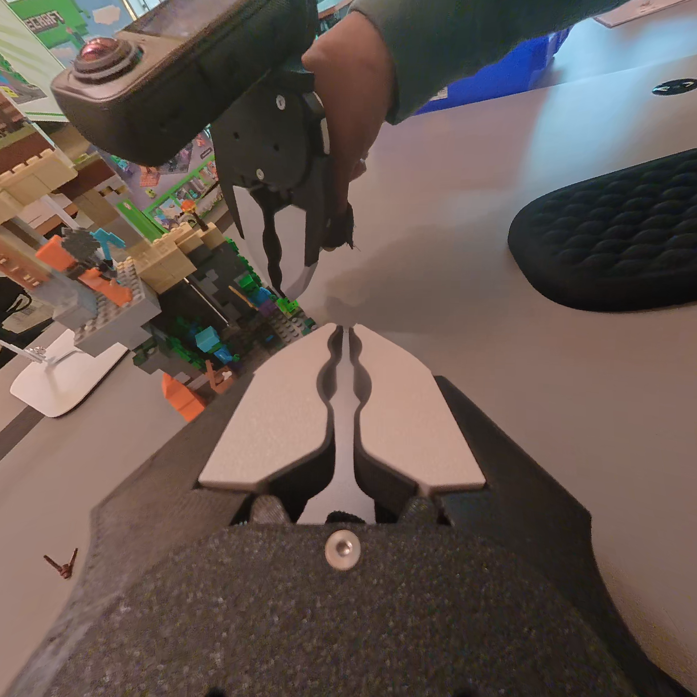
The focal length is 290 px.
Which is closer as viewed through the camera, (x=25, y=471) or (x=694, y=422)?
(x=694, y=422)

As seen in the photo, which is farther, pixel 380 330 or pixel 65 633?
pixel 380 330

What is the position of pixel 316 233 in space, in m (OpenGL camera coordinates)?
(-0.021, 0.075, -0.191)

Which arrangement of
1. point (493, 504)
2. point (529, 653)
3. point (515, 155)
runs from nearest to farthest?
point (529, 653) < point (493, 504) < point (515, 155)

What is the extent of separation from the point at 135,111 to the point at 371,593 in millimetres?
151

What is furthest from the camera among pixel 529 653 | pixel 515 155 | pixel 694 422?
pixel 515 155

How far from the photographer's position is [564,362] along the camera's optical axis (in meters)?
0.173

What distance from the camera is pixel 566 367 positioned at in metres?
0.171

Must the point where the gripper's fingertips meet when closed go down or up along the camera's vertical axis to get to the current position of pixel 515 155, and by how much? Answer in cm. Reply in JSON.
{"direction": "up", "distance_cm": 20.2}

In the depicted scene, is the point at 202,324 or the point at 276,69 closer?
the point at 276,69

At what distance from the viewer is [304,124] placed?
150 mm

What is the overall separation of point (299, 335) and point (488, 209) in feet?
0.708

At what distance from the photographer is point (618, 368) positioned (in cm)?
16.2

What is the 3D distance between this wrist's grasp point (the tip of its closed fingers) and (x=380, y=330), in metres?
0.095

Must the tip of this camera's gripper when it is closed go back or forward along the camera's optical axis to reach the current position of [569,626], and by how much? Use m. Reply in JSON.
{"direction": "back", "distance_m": 0.102}

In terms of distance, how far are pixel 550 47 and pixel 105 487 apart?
680 mm

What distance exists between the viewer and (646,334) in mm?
168

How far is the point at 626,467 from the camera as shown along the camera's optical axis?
136 millimetres

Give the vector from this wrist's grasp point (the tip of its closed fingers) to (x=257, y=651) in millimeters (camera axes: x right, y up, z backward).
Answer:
(-11, -49, 105)

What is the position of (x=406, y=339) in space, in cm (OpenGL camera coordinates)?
(4.3, 0.6, -22.0)

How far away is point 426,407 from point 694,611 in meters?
0.132

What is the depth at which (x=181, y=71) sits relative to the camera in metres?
0.105

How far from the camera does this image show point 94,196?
0.190 metres

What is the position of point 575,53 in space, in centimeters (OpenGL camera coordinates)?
(34.7, 45.1, -44.7)

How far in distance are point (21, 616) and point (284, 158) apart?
0.327m

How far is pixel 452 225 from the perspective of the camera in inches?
11.19

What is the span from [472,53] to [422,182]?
16.6 cm
